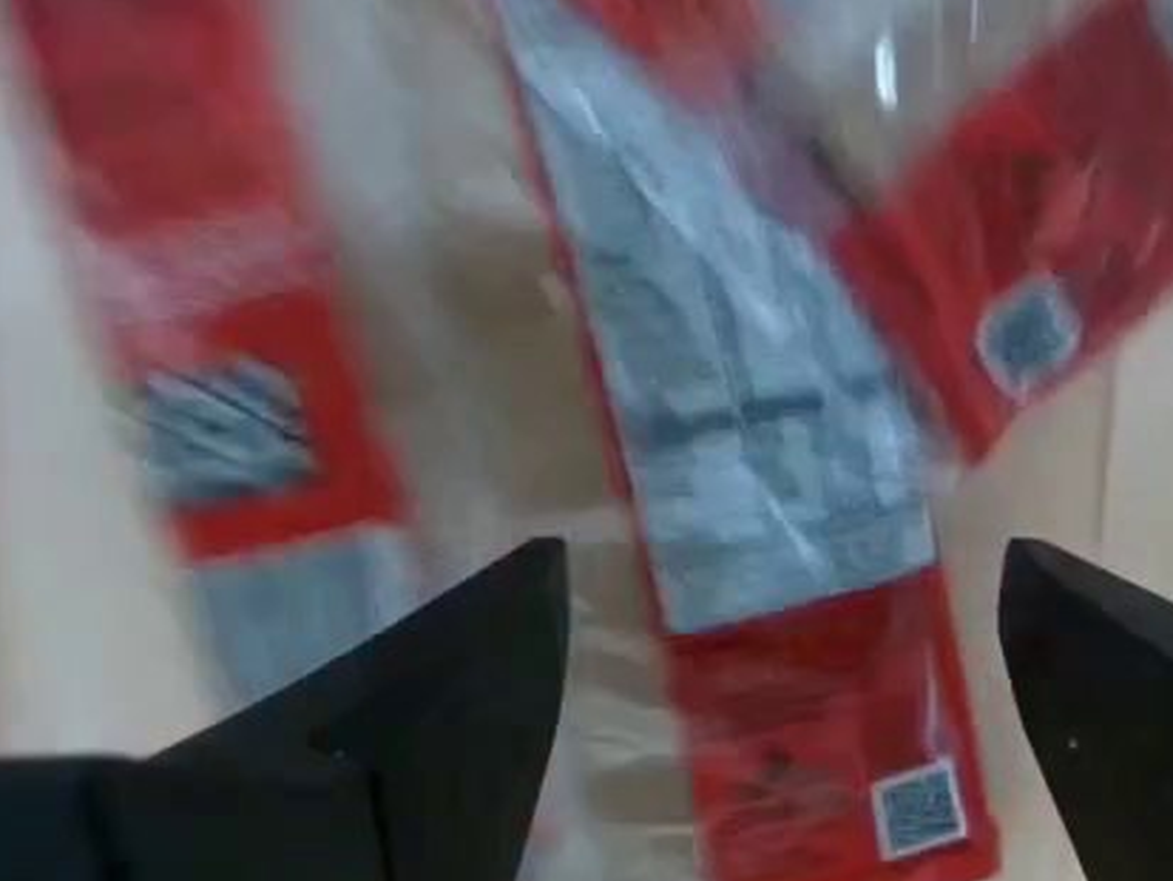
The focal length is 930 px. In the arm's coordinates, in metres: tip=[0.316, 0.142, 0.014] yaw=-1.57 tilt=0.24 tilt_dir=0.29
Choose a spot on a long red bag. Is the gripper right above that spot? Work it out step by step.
Long red bag: at (776, 649)
Where the gripper would land: (792, 564)
Offset right in the image ~ -0.001 m
Offset up in the image ~ -0.011 m
Image right, in the arm's axes = (cos(yaw), sin(yaw)) = (cos(-1.57), sin(-1.57)) = (0.001, -1.000)
Image up, in the arm's axes = (-sin(yaw), cos(yaw)) = (1.000, 0.001)
Move = offset right * image right + offset up * image up = -0.001 * (0.001, -1.000) + (-0.011) * (1.000, 0.001) = (-0.011, 0.001) m
Target = tip + move = (0.316, 0.142) + (-0.011, 0.001) = (0.305, 0.143) m
Distance to move = sqrt((-0.011)**2 + 0.001**2) = 0.011 m
Lined up (within 0.02 m)? 0.011 < 0.02, so yes
